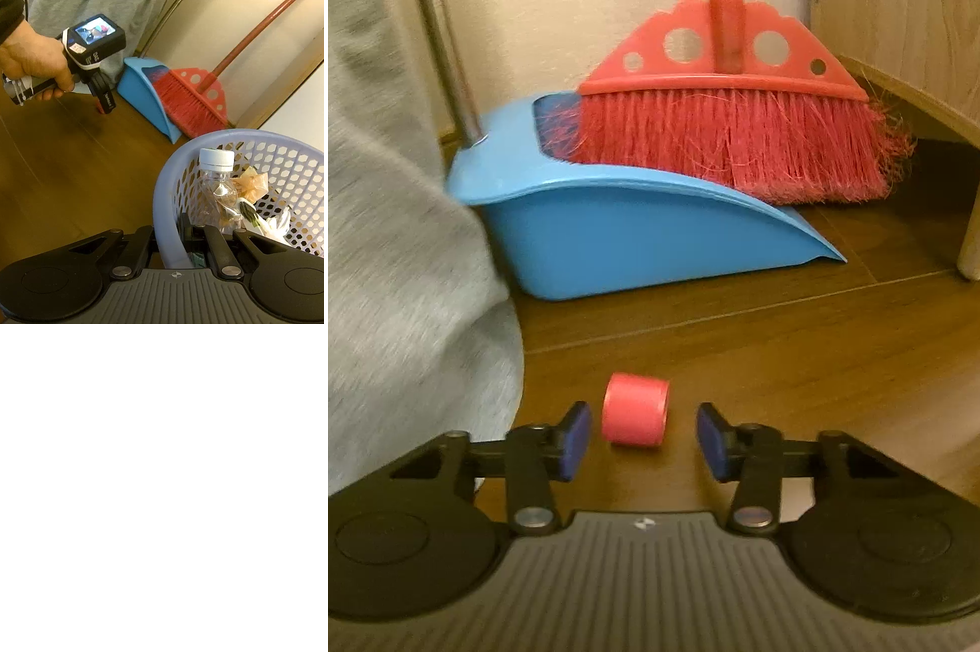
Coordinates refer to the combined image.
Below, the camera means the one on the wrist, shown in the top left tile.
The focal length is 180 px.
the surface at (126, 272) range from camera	5.2 cm
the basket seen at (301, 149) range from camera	17.6 cm
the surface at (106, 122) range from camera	34.0 cm
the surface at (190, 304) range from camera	3.8 cm
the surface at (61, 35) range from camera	18.6 cm
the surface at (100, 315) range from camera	3.3 cm
